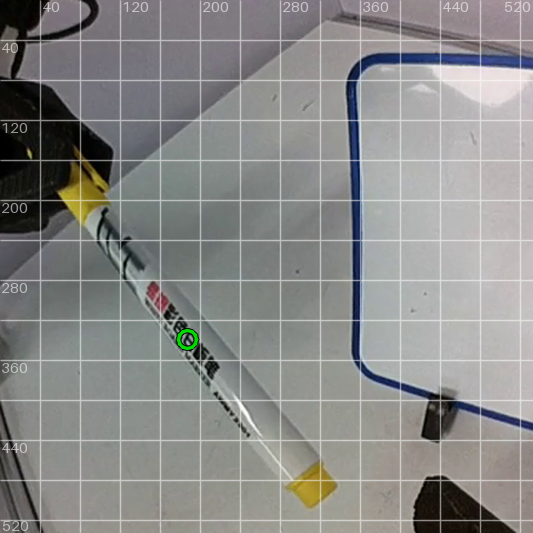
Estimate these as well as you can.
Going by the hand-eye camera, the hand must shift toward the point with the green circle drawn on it up.
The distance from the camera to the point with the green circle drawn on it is 11.7cm.
